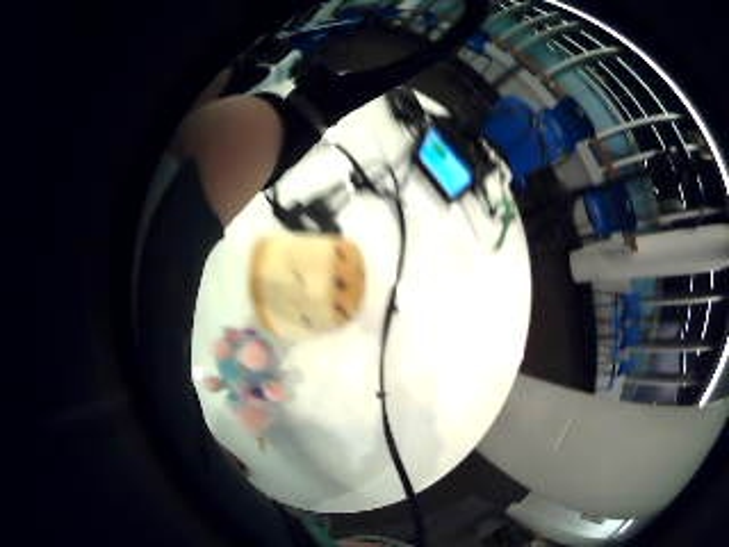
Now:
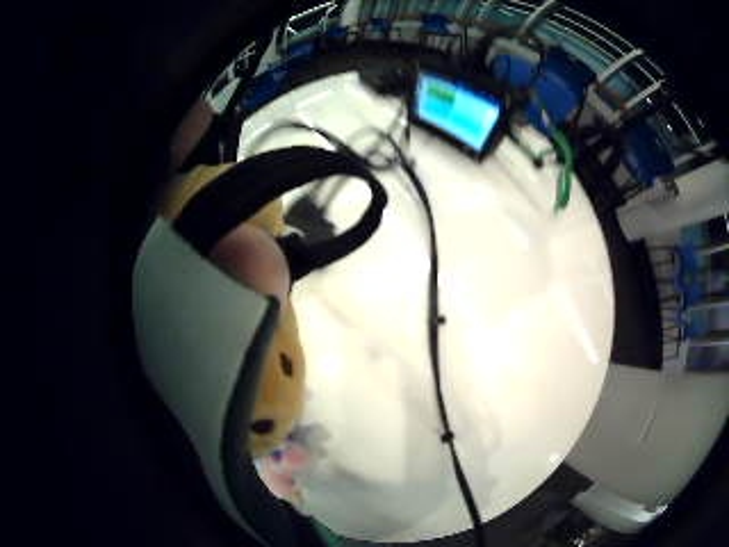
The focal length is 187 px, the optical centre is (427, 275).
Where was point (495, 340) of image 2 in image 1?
[428, 327]
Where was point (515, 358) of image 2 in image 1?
[441, 344]
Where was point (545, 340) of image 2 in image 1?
[465, 337]
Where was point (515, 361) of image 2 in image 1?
[441, 345]
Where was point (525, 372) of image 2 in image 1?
[447, 356]
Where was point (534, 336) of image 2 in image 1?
[456, 331]
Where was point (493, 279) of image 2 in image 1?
[434, 287]
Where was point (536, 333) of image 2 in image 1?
[458, 330]
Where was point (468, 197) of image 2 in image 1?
[432, 228]
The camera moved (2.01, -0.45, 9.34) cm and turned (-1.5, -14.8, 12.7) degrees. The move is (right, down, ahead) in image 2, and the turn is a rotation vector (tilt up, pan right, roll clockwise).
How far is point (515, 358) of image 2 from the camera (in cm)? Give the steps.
Same point in image 1: (441, 344)
Lens distortion: too large to triangulate
Depth ≈ 17.6 cm
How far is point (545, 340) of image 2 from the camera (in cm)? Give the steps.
Same point in image 1: (465, 337)
Lens distortion: too large to triangulate
Depth ≈ 18.3 cm
